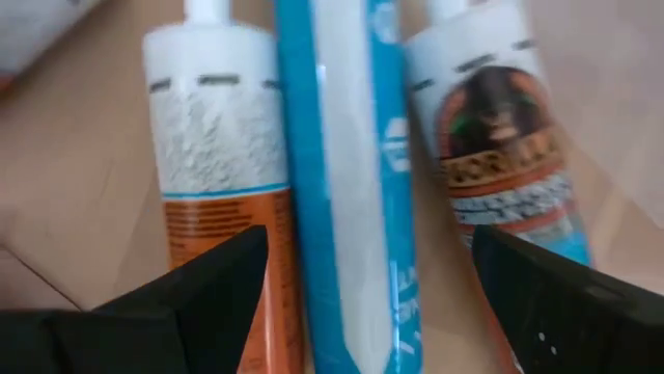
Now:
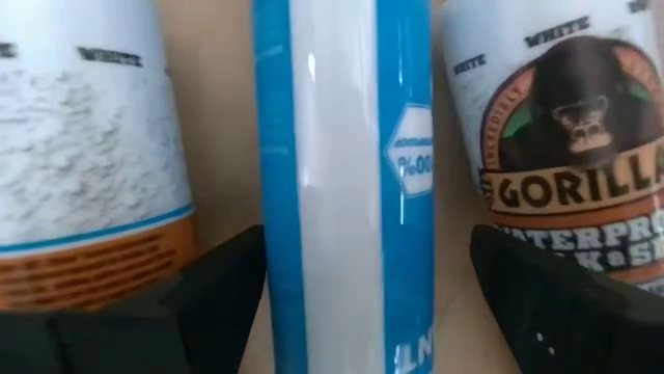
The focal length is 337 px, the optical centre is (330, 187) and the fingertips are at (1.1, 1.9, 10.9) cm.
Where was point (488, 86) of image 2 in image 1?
[437, 100]
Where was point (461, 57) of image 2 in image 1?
[417, 81]
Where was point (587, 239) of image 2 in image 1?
[509, 198]
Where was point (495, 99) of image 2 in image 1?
[442, 108]
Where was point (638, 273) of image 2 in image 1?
[543, 217]
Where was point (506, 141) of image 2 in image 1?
[452, 136]
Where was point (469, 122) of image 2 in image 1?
[427, 125]
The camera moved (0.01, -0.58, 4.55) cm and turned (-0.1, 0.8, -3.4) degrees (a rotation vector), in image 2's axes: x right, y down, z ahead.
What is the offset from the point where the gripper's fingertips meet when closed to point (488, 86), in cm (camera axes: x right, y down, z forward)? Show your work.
Match in image 1: (437, 100)
Lens distortion: small
Corrected for the turn = (437, 100) rotated by (0.1, -0.8, 3.4) degrees = (437, 106)
Disparity in x = 437 - 488 = -51 px
Pixels from centre = 437 - 330 = 107 px
Depth = (focal length * move right - pixels from centre * move ahead) / disparity = (337 * 0.01 - 107 * 4.55) / (-51) = (3.37 - 486.85) / (-51) = -483.48 / (-51) = 9.5 cm
Right of the camera = (x - centre x) * depth / focal length = (488 - 330) * 9.5 / 337 = 4.5 cm
Down from the camera = (y - centre y) * depth / focal length = (86 - 187) * 9.5 / 337 = -2.8 cm
From the fingertips = (right, down, depth) - fingertips = (4.5, -2.8, 9.5) - (1.1, 1.9, 10.9) = (3.4, -4.7, -1.4) cm
Is that point where the fingertips would close? no
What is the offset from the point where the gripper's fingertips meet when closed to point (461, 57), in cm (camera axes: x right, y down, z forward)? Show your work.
Match in image 1: (417, 81)
Lens distortion: small
Corrected for the turn = (417, 81) rotated by (0.1, -0.8, 3.4) degrees = (418, 86)
Disparity in x = 418 - 461 = -43 px
Pixels from centre = 418 - 330 = 88 px
Depth = (focal length * move right - pixels from centre * move ahead) / disparity = (337 * 0.01 - 88 * 4.55) / (-43) = (3.37 - 400.4) / (-43) = -397.03 / (-43) = 9.2 cm
Right of the camera = (x - centre x) * depth / focal length = (461 - 330) * 9.2 / 337 = 3.6 cm
Down from the camera = (y - centre y) * depth / focal length = (57 - 187) * 9.2 / 337 = -3.5 cm
From the fingertips = (right, down, depth) - fingertips = (3.6, -3.5, 9.2) - (1.1, 1.9, 10.9) = (2.5, -5.4, -1.7) cm
Is that point where the fingertips would close? no
